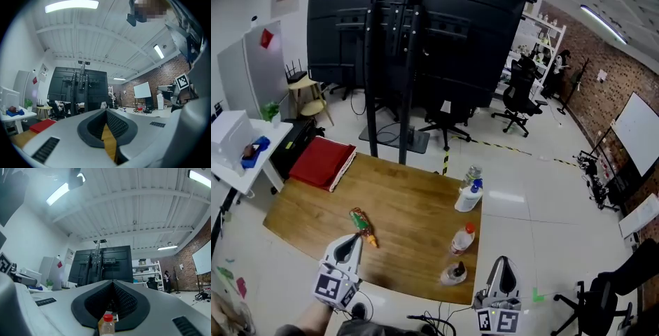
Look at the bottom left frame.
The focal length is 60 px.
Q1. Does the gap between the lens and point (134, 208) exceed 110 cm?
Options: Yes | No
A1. Yes

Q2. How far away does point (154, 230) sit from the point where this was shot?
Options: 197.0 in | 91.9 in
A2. 91.9 in

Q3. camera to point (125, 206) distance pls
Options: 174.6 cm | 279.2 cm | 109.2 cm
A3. 174.6 cm

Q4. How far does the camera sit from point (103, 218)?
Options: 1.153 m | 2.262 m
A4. 2.262 m

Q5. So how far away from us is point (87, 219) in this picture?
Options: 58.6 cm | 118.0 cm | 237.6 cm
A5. 237.6 cm

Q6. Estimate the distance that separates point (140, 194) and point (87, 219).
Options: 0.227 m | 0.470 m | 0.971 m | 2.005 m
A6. 2.005 m

